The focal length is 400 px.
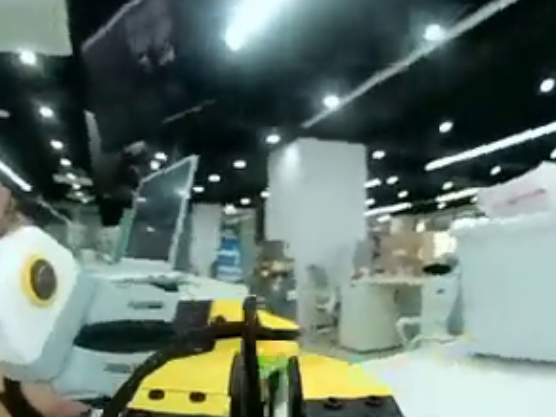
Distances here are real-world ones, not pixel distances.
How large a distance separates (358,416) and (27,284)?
172 millimetres

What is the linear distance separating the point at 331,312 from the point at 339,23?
3.176m

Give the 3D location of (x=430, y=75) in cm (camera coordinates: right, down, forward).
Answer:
(164.8, -138.8, 393.7)

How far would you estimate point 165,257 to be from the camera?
0.793 meters

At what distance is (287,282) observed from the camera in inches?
22.62

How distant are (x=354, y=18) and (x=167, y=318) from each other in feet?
11.267

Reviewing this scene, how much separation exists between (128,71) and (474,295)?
971 millimetres

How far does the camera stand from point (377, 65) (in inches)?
149.96

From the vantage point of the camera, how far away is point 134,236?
984 millimetres

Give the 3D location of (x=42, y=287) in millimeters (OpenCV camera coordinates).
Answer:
(-121, 45, 183)

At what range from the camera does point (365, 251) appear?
4328mm

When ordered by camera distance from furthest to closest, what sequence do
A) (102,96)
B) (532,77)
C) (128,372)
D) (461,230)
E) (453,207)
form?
(453,207) > (532,77) > (102,96) > (461,230) > (128,372)

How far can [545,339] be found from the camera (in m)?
0.584

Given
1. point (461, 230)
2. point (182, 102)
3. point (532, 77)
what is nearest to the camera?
point (461, 230)

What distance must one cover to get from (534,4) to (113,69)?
3410 millimetres

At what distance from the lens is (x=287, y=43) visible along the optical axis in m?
3.529

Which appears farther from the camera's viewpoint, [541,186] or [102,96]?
[102,96]

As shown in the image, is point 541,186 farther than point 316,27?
No

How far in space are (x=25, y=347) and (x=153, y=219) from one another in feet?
2.507

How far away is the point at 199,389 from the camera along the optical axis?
0.087m

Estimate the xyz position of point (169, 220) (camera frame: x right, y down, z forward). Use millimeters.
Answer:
(-229, 29, 833)

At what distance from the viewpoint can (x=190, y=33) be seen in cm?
78.4

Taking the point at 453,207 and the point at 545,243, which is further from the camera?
the point at 453,207
